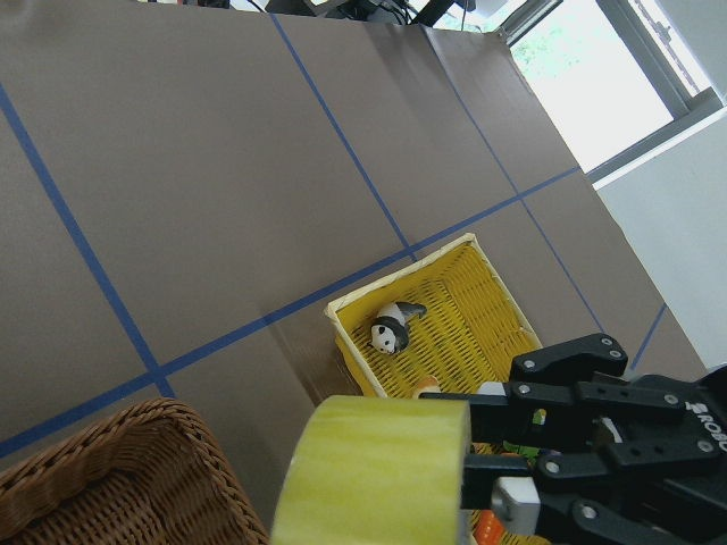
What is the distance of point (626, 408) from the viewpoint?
0.681 feet

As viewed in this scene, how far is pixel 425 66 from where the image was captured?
1.01 meters

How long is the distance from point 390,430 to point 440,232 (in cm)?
64.2

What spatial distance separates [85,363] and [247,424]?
5.69 inches

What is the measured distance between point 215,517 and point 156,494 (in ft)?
0.16

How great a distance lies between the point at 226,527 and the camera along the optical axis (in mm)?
373

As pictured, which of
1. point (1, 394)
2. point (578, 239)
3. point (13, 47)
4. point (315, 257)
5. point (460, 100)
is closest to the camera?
point (1, 394)

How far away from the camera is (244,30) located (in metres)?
0.71

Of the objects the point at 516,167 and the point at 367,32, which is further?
the point at 516,167

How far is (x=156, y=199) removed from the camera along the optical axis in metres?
0.51

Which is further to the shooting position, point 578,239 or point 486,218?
point 578,239

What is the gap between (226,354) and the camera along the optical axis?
0.49 meters

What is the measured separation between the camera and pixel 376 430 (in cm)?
18.1

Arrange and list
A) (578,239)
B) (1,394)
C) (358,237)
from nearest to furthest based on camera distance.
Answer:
(1,394), (358,237), (578,239)

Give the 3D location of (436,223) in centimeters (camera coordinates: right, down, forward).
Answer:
(11.2, -7.9, 80.8)

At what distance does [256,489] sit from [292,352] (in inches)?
5.41

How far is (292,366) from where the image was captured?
0.53m

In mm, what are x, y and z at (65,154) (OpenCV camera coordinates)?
(-268, -108, 473)

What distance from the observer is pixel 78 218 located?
0.46 meters

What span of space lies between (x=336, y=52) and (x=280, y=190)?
1.070ft

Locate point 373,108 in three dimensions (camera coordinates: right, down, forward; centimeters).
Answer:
(1.5, -26.1, 82.8)

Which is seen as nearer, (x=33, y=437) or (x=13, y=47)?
(x=33, y=437)

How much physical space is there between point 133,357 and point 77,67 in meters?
0.30
